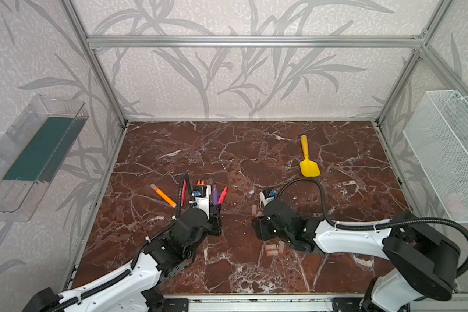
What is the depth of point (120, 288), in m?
0.502
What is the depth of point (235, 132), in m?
1.203
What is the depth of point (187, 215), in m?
0.629
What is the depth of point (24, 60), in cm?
71.6
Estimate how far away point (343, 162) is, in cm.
109.4
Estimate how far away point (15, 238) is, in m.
0.693
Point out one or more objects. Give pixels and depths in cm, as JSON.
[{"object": "orange highlighter lone", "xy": [171, 202], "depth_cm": 96.7}, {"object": "translucent pen cap lower two", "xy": [272, 249], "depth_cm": 87.0}, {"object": "aluminium front rail", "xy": [229, 308], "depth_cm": 76.5}, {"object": "yellow plastic scoop", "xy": [308, 168], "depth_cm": 106.1}]
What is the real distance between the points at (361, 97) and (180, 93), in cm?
79.6
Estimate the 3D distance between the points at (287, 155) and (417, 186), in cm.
50.5
